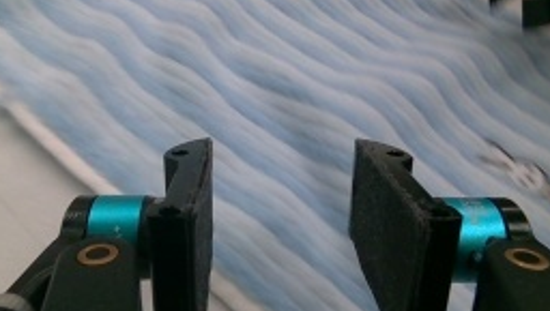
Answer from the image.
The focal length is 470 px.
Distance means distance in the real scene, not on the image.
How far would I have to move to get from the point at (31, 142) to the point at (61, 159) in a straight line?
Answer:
Approximately 1.3 cm
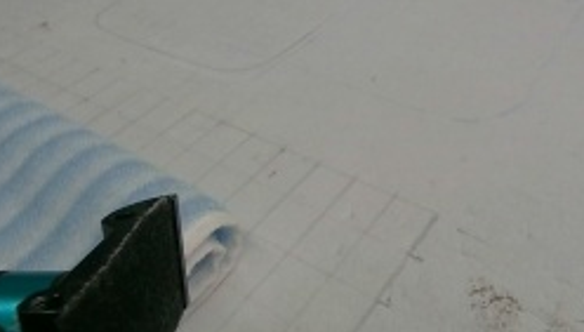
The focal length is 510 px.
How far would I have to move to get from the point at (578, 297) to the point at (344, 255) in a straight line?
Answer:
Approximately 8.4 cm
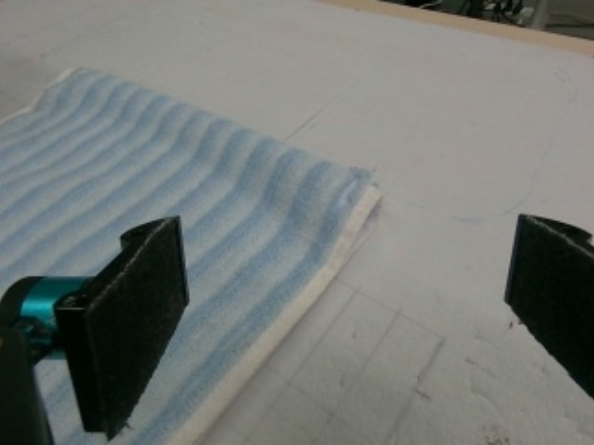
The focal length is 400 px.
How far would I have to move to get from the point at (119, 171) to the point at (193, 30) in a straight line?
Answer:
Approximately 20.0 cm
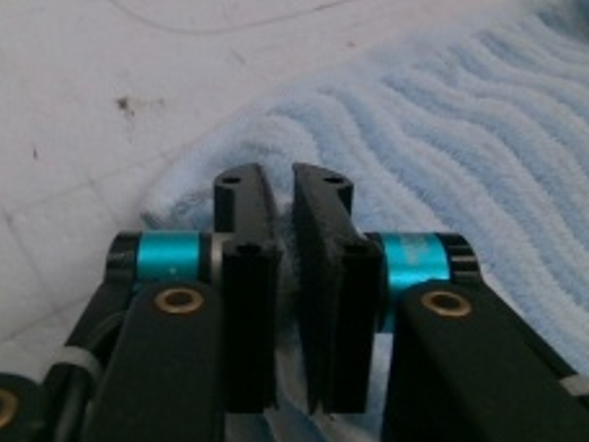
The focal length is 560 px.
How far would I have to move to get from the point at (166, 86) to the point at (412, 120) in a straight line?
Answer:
Approximately 7.5 cm
